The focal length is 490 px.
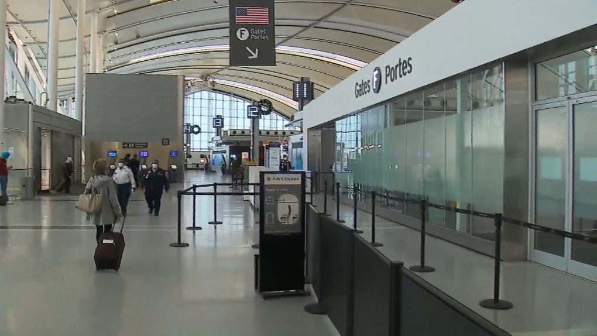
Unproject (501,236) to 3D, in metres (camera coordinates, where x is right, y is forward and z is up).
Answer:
(3.18, 7.71, -1.07)

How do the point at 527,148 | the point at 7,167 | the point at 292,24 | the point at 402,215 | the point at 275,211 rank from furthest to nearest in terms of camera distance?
the point at 292,24 → the point at 7,167 → the point at 402,215 → the point at 527,148 → the point at 275,211

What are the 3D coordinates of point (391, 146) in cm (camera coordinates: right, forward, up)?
(249, 1326, 57)

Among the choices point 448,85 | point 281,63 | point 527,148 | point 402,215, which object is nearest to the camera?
point 527,148

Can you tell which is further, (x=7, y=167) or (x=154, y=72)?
(x=154, y=72)

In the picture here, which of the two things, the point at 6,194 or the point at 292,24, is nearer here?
the point at 6,194

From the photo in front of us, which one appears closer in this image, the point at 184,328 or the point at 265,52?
the point at 184,328

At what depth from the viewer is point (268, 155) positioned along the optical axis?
84.1 feet

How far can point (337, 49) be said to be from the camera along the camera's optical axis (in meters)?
45.5

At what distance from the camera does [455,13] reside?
356 inches

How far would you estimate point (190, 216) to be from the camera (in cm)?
1313

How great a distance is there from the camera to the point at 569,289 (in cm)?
583

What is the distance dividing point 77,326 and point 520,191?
21.4ft

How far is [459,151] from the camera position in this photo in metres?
9.49

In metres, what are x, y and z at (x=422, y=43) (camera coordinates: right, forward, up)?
(2.62, 10.44, 2.63)

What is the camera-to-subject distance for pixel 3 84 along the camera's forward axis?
16.4m

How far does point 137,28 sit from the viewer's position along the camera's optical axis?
3678 centimetres

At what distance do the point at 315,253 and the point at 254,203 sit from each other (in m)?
8.99

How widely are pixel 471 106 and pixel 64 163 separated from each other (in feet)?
62.8

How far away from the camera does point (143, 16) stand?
3375 cm

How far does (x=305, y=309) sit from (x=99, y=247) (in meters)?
3.21

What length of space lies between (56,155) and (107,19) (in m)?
15.1

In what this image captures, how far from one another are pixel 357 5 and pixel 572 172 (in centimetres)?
2815
